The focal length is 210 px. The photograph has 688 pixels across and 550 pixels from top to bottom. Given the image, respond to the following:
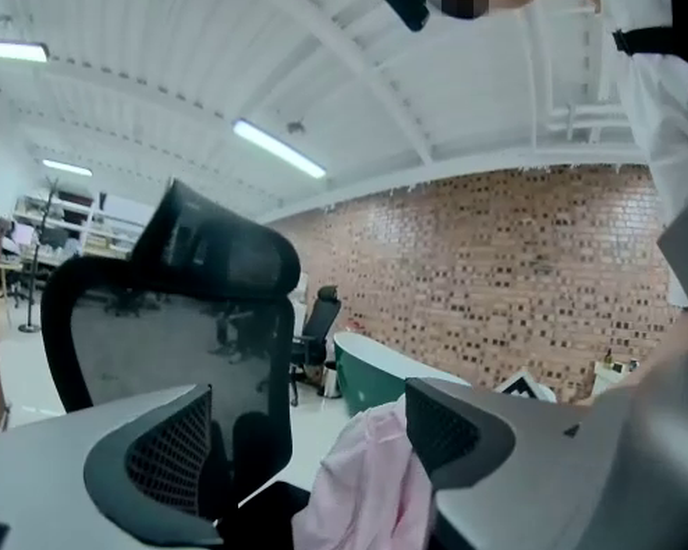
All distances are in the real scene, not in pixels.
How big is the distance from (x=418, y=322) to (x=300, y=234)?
8.052 ft

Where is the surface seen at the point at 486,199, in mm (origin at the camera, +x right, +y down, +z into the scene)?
(1390, -716, 1825)

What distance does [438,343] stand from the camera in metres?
1.880

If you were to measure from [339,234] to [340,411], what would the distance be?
2.225m

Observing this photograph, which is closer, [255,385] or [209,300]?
[209,300]

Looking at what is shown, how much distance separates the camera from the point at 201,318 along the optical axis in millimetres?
297

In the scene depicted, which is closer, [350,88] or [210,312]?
[210,312]

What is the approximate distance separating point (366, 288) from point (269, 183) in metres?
2.673

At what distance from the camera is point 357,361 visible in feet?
5.324

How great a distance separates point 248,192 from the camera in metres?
3.931

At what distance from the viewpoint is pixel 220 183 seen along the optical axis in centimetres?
351.2

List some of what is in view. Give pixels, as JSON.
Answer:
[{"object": "pink garment", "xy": [364, 513]}]

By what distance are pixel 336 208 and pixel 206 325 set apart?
3032 millimetres

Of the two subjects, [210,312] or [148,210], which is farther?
[148,210]

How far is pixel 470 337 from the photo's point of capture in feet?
5.643

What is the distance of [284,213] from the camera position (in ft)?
13.325

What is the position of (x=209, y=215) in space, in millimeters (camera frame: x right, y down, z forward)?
(-219, -102, 297)

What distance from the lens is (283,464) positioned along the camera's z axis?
426mm
